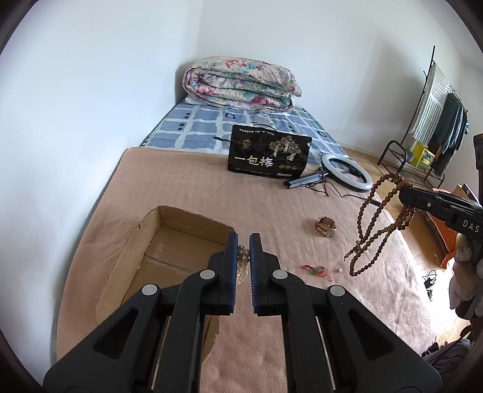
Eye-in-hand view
Of left or right, which half of the picture contains the brown-strap watch?
Right.

If the camera turned away from the brown-strap watch by mistake, from which edge of the view would the brown-strap watch leave, right or left?
Right.

